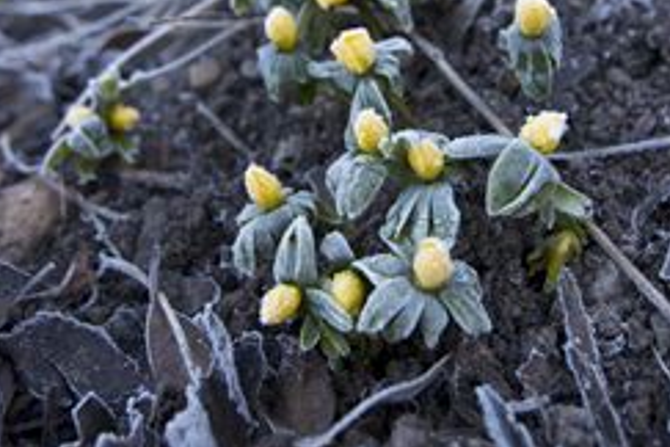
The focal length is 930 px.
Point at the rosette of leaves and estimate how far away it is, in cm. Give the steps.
Location: (312, 288)
Endpoints: (296, 219), (335, 357)
Size in pixels = sqrt((335 - 296)**2 + (357 - 219)**2) = 143 px
True size ~ 4.9 cm
Distance = focal length * true size / size in pixels = 930 * 4.9 / 143 = 31.9 cm
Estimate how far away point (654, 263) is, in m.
0.332
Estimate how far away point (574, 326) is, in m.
0.320
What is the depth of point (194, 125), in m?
0.423
